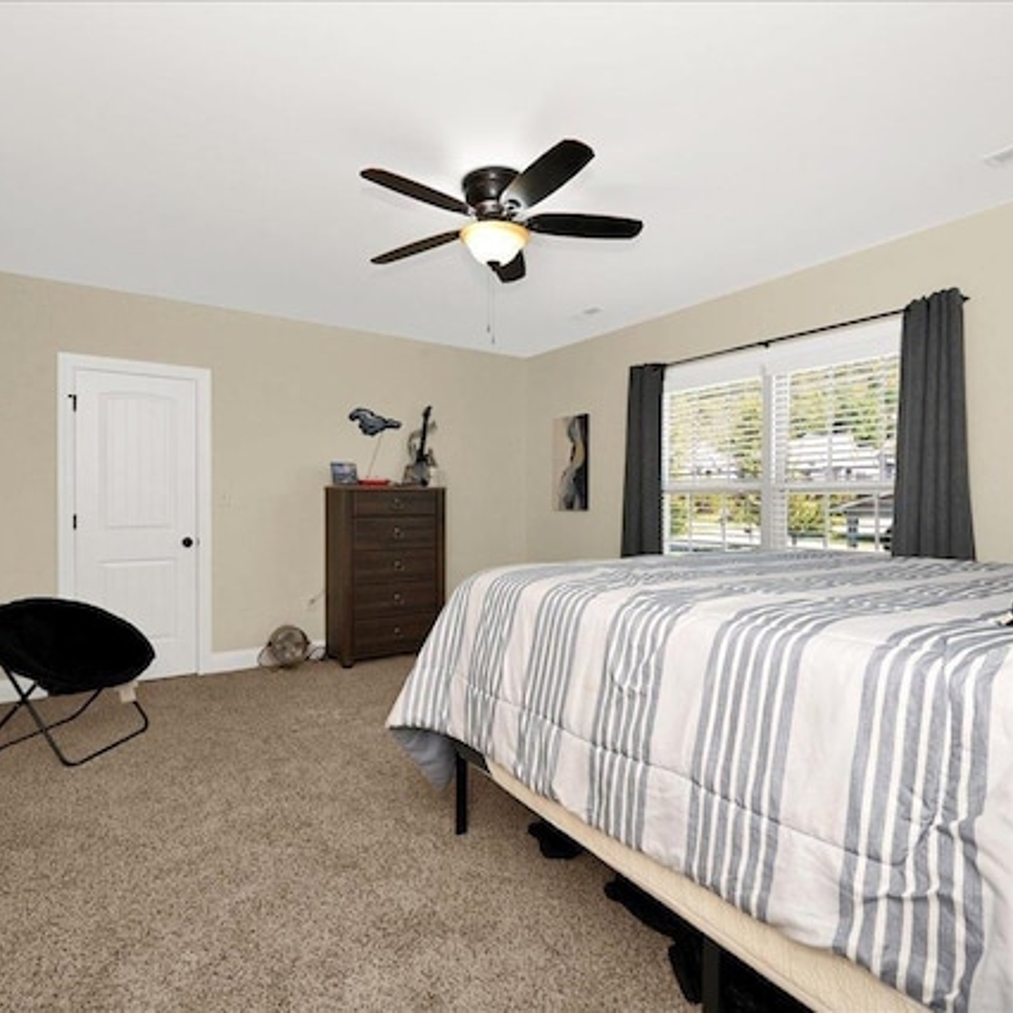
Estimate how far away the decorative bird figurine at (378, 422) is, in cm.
483.2
